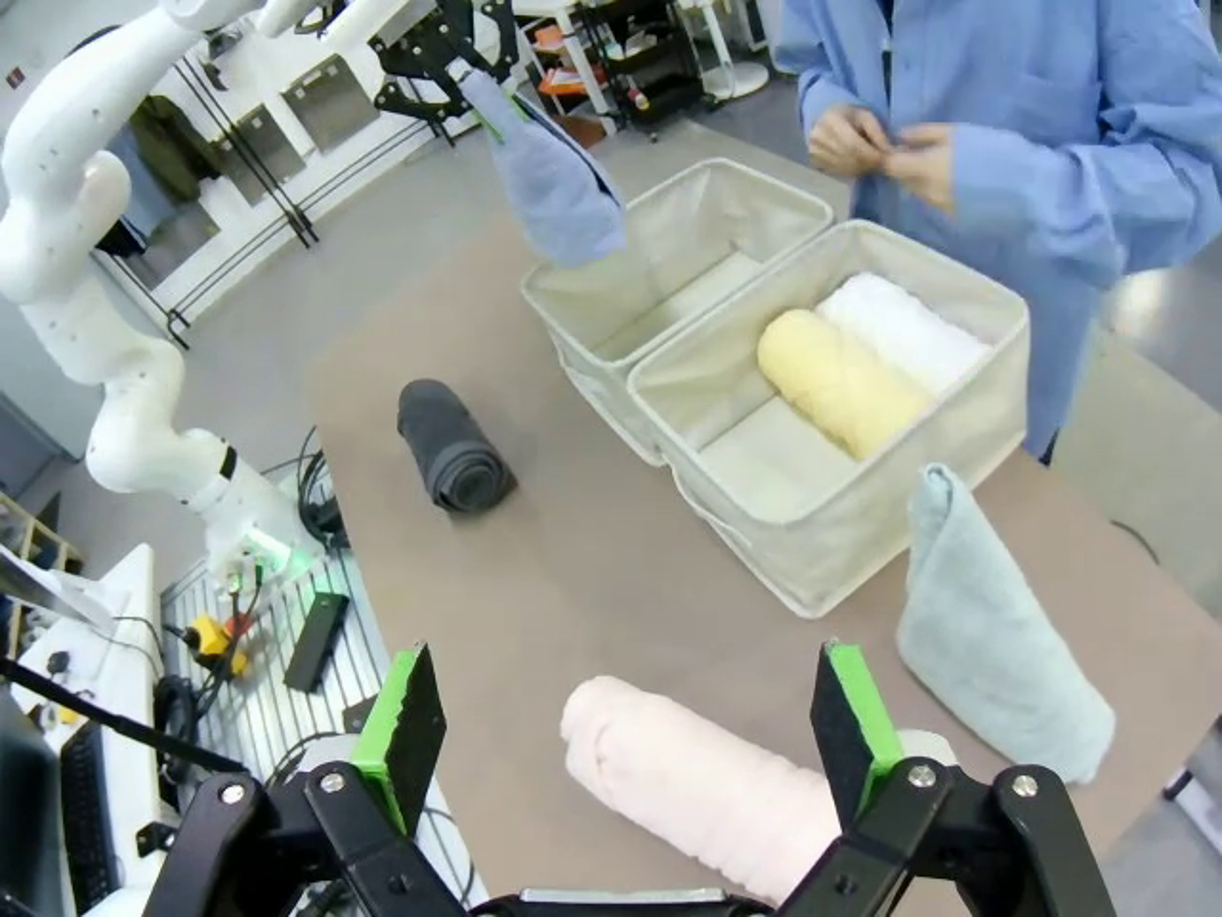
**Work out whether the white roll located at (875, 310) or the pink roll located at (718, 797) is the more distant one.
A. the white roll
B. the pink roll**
A

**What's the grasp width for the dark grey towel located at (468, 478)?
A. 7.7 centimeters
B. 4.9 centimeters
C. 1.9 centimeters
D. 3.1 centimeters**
A

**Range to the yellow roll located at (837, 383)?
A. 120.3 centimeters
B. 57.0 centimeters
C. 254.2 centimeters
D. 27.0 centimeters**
B

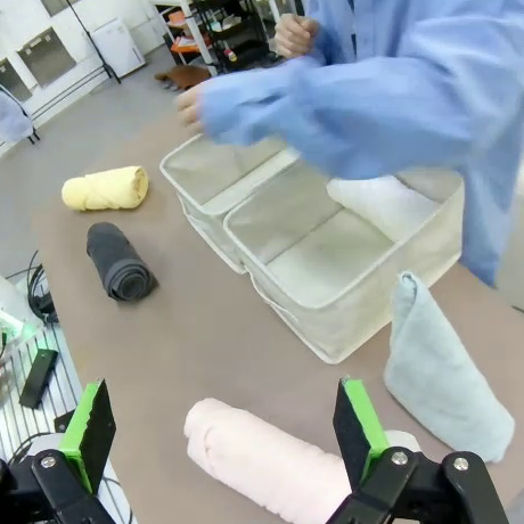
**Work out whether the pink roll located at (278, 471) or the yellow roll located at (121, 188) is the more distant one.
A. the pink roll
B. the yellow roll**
B

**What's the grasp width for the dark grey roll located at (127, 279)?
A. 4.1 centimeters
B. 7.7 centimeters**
B

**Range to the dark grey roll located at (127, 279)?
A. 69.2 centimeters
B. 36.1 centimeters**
A

